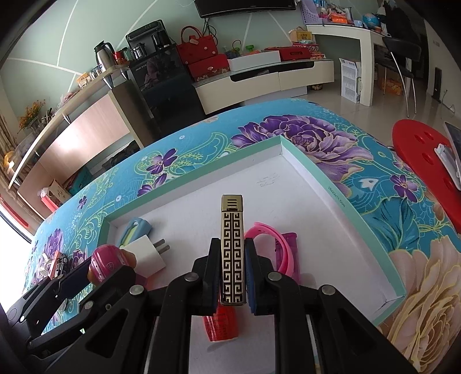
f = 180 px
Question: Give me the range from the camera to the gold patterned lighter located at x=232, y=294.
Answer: Roughly 9.4 cm.

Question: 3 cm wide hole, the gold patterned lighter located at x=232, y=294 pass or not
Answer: Yes.

